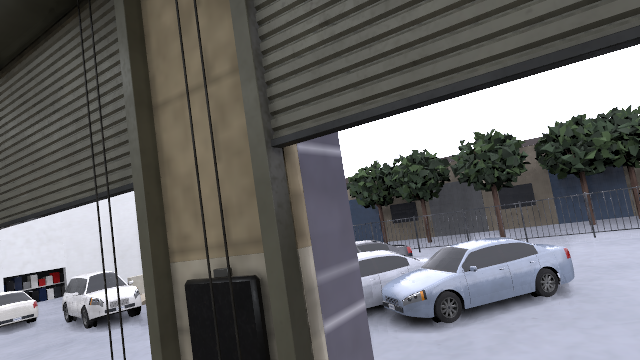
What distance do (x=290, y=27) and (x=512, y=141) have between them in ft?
69.824

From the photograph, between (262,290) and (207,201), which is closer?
(262,290)

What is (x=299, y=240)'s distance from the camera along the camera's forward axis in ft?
5.410

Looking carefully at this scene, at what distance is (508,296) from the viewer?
8339 millimetres

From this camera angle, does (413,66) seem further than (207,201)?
No

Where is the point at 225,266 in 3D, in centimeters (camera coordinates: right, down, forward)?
(-45.0, 41.2, 186.4)

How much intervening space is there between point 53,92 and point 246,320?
217.3 centimetres

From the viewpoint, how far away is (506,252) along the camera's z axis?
863.7 centimetres

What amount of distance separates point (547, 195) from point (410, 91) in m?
26.502

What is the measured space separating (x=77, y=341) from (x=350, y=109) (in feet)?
43.952

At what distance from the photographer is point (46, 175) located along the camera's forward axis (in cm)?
275.5

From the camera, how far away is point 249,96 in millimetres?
1632

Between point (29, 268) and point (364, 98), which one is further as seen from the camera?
point (29, 268)

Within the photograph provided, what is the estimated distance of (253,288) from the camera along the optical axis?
1.696 m

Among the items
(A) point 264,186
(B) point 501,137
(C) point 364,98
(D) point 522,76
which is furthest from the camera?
(B) point 501,137

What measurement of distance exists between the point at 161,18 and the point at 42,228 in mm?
28300

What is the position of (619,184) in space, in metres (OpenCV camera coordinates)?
(16.833, 0.253, 22.003)

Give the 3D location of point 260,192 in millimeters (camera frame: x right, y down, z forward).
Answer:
(-243, 51, 1599)

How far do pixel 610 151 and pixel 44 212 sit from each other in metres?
23.332

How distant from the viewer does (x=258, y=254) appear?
1750 millimetres

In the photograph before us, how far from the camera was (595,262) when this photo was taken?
37.572ft

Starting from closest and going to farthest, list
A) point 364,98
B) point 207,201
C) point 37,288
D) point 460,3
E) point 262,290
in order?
point 460,3 < point 364,98 < point 262,290 < point 207,201 < point 37,288

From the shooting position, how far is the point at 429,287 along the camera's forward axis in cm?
786.6
